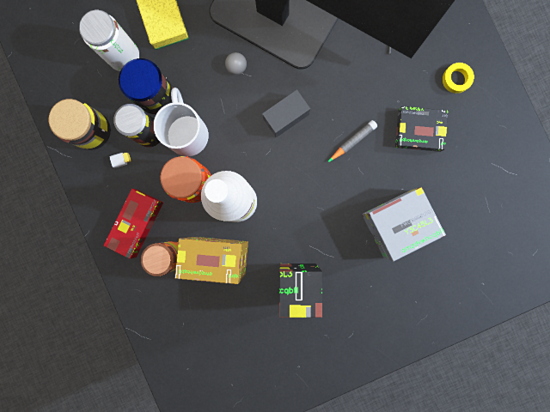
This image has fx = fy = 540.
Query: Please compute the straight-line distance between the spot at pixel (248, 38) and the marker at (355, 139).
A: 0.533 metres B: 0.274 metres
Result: B: 0.274 metres
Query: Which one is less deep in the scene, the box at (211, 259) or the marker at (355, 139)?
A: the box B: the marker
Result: A: the box
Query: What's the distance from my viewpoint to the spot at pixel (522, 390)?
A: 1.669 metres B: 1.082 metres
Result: A: 1.669 metres
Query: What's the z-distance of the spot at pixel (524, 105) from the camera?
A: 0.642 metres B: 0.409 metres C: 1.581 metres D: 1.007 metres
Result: D: 1.007 metres
